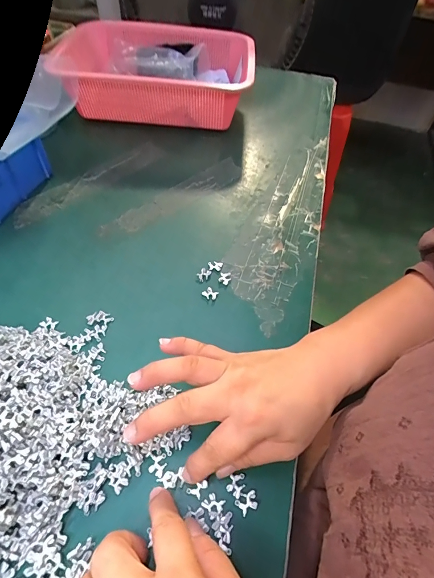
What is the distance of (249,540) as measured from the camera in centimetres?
22.4

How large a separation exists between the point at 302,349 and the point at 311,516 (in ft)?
0.440

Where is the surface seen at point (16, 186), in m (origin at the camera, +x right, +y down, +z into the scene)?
(-0.239, -0.122, 0.391)

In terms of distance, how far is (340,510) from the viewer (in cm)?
19.3

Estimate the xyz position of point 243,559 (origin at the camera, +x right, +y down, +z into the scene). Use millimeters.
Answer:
(18, 180, 217)

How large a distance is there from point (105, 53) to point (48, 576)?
2.312 ft

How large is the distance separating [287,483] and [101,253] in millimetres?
287

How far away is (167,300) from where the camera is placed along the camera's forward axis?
1.108ft

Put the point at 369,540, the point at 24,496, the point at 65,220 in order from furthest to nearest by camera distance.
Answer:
the point at 65,220 > the point at 24,496 > the point at 369,540

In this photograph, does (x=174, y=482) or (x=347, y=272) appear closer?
(x=174, y=482)

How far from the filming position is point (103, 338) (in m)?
0.305

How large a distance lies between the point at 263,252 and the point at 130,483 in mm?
261

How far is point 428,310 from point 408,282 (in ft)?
0.121

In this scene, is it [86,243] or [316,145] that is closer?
[86,243]

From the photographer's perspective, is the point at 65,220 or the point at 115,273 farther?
the point at 65,220

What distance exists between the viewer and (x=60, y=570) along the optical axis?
20.6 cm

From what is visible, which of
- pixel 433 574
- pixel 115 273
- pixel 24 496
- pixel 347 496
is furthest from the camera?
pixel 115 273

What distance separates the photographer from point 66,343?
29.8cm

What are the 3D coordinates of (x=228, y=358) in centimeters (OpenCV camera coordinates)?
(0.9, 5.3, 25.0)

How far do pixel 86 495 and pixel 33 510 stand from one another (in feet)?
0.113

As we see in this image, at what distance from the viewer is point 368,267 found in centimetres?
139.3

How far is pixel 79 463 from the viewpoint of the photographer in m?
0.240

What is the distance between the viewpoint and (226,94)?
0.455m
